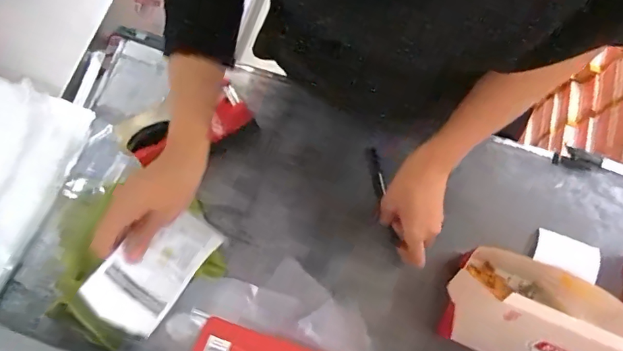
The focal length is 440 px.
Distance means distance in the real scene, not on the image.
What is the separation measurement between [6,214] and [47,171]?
7.2cm

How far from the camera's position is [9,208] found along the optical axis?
1.839 ft

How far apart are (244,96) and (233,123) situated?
0.130 feet

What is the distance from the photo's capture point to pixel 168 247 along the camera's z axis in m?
0.445

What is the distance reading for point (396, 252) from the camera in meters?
0.581

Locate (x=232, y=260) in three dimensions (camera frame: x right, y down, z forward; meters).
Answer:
(-0.102, 0.111, 0.570)

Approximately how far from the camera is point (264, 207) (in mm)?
597

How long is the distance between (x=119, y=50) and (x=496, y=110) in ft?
1.774

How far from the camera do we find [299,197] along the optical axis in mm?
603

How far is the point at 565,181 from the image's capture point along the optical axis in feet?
2.001

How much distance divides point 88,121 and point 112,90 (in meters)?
0.059

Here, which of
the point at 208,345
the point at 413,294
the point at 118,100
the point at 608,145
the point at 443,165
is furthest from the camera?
the point at 608,145

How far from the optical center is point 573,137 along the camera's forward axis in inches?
42.38

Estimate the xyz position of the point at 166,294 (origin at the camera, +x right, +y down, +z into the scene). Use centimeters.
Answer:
(-14.4, 11.8, 43.3)

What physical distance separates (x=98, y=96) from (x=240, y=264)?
0.326 m

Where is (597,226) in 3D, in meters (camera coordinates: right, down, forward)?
(0.391, 0.069, 0.593)

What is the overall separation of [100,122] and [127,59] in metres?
0.106

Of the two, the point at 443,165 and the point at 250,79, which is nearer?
the point at 443,165

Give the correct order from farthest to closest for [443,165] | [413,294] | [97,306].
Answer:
[413,294], [443,165], [97,306]

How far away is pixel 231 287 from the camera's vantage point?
55.7cm

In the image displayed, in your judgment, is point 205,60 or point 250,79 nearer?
point 205,60

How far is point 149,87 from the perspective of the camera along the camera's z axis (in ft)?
2.144

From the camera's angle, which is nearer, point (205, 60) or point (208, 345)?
point (208, 345)
